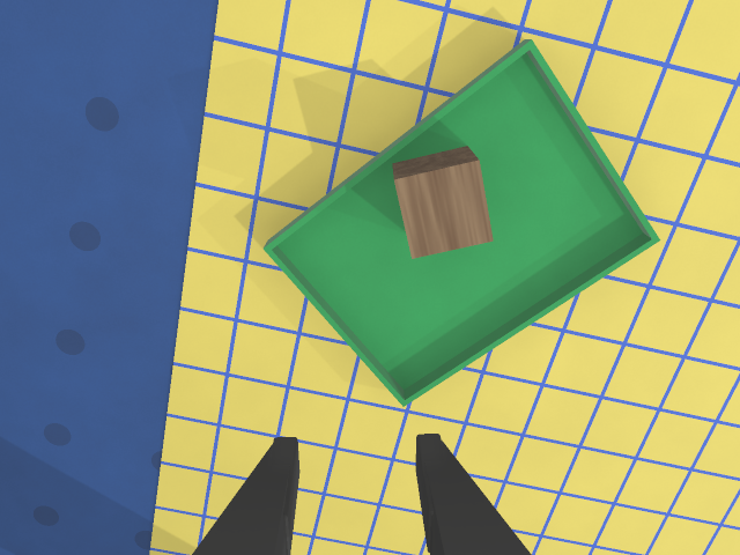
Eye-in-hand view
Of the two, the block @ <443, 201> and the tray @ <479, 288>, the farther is the tray.
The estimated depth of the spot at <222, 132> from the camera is 26.5 centimetres.
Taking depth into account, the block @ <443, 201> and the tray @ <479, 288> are 6.5 centimetres apart.
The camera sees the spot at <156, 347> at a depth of 30.6 centimetres.
